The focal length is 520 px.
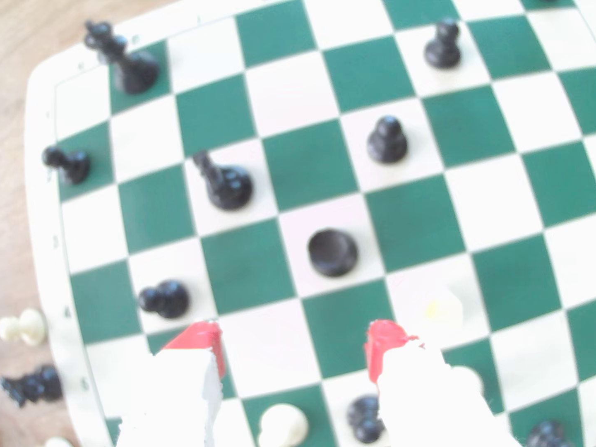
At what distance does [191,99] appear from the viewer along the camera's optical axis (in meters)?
0.238

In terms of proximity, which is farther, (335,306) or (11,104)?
(11,104)

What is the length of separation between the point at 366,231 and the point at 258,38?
0.110m

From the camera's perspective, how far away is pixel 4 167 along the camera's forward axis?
0.253 meters

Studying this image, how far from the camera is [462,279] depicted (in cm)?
20.6

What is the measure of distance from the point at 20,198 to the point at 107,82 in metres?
0.082

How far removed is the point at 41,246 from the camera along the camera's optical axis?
238 mm

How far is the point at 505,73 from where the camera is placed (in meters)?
0.218

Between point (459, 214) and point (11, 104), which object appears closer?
point (459, 214)

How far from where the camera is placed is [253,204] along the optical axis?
0.225 metres

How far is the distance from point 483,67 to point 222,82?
0.125m

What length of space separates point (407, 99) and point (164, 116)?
11.6 cm

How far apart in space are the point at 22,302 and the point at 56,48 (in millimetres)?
153

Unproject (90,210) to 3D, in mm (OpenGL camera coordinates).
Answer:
(-104, 7, -236)

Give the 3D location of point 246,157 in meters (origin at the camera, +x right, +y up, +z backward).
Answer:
(-0.023, 0.030, -0.229)

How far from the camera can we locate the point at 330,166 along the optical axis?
223 mm

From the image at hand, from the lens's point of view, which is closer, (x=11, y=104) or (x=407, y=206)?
(x=407, y=206)

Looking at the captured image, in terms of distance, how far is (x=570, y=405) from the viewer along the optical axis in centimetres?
18.9

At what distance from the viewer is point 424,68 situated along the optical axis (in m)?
0.224

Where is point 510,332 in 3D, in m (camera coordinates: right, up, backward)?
(0.091, -0.047, -0.199)

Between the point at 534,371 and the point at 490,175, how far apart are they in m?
0.090
